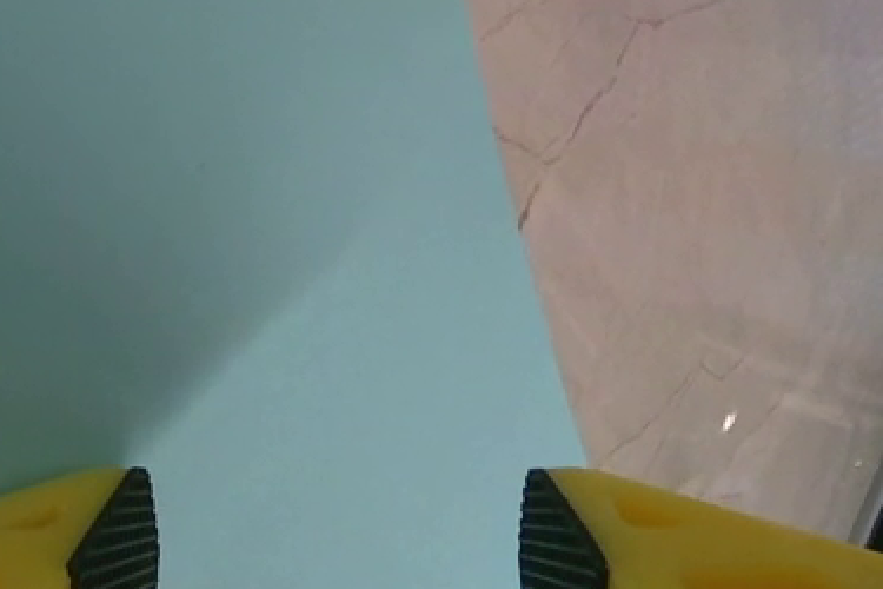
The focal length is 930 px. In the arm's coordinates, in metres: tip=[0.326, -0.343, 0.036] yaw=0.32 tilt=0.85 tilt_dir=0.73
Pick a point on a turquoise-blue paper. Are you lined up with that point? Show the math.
Turquoise-blue paper: at (41, 137)
Spot straight below the gripper: (221, 459)
Error right in the image ≈ -0.020 m
Error up in the image ≈ 0.038 m
Image right, in the arm's axes = (cos(yaw), sin(yaw)) = (cos(0.32), sin(0.32)) = (0.949, 0.315)
Image up, in the arm's axes = (-sin(yaw), cos(yaw)) = (-0.315, 0.949)
Move = error right × image right + error up × image up = -0.020 × (0.949, 0.315) + 0.038 × (-0.315, 0.949) = (-0.031, 0.030) m
New position = tip + move = (0.326, -0.343) + (-0.031, 0.030) = (0.295, -0.313) m
Distance to move = √((-0.031)² + 0.030²) = 0.043 m
Lined up (within 0.02 m)? 0.043 ≥ 0.02, so no
